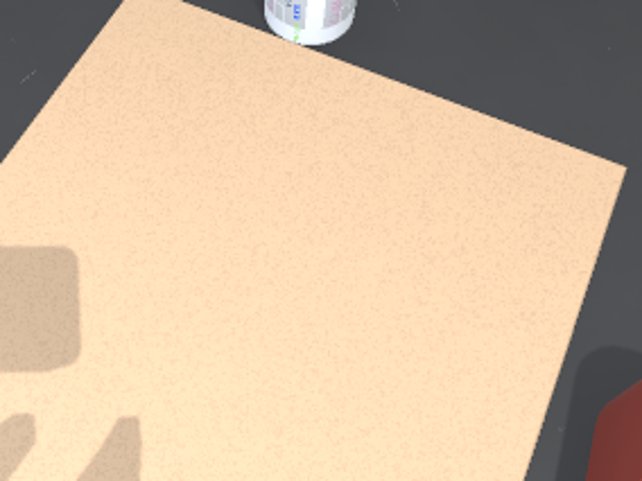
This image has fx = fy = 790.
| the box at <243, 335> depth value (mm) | 282 |
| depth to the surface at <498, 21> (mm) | 488 |
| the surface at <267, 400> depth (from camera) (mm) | 271 |
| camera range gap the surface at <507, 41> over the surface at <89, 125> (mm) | 161 |
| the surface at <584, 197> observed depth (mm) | 321 |
